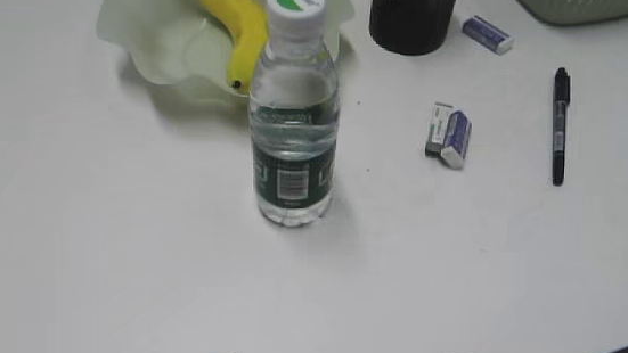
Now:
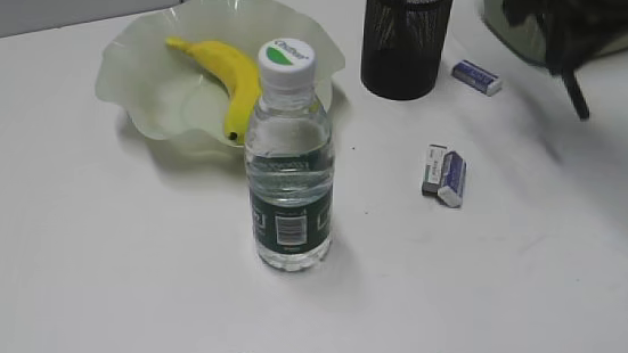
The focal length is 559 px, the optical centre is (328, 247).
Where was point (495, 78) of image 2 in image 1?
[506, 36]
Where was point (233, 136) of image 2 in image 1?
[236, 84]
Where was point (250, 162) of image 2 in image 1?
[253, 112]
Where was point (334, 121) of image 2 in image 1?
[340, 73]
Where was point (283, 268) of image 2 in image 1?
[282, 222]
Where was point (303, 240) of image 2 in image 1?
[304, 195]
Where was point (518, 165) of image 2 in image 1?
[523, 128]
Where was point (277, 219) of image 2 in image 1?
[279, 172]
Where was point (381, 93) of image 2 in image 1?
[388, 47]
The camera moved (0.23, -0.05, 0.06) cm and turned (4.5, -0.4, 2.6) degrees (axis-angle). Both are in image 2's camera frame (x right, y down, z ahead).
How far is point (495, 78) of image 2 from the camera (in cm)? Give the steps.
Match in image 1: (506, 36)
Lens distortion: small
Corrected for the turn = (506, 36) rotated by (-4.5, 0.4, -2.6) degrees = (497, 77)
Disparity in x = 497 − 495 = 2 px, too small to triangulate
Depth by eye ≈ 55.5 cm
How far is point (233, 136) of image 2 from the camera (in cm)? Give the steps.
Match in image 1: (236, 84)
Lens distortion: small
Corrected for the turn = (236, 84) rotated by (-4.5, 0.4, -2.6) degrees = (236, 135)
Disparity in x = 236 − 233 = 3 px, too small to triangulate
Depth by eye ≈ 45.3 cm
